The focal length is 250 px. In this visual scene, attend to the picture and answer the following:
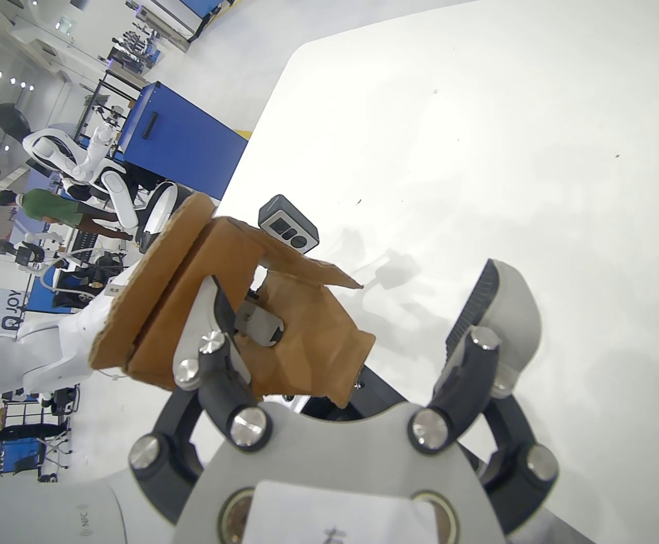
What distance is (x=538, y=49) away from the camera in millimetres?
308

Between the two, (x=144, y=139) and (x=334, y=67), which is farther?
(x=144, y=139)

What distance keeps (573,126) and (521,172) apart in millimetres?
71

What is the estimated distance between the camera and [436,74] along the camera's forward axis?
0.39m

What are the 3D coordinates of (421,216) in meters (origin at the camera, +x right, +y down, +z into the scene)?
(0.115, -0.059, 0.344)

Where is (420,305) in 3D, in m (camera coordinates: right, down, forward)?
(0.104, 0.058, 0.312)

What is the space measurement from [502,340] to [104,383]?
14.362ft

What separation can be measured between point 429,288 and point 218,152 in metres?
1.47

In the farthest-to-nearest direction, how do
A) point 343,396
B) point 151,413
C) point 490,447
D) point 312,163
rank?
point 151,413 → point 312,163 → point 490,447 → point 343,396

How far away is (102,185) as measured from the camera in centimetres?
199.8

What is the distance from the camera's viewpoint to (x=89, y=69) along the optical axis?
4.08 m

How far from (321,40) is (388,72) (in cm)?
31.7

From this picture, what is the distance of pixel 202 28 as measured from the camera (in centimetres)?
468.5

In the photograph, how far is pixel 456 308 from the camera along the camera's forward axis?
287 millimetres

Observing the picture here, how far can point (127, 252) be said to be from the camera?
12.129ft

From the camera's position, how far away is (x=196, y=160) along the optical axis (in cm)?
132.6

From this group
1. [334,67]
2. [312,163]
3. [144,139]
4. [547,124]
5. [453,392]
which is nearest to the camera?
[453,392]

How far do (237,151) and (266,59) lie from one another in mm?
1802

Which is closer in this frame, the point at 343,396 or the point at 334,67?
the point at 343,396

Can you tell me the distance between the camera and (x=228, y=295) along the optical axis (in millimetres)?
131

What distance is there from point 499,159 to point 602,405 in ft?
0.89

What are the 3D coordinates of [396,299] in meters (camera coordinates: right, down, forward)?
(0.079, 0.053, 0.332)

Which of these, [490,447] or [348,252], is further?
[348,252]
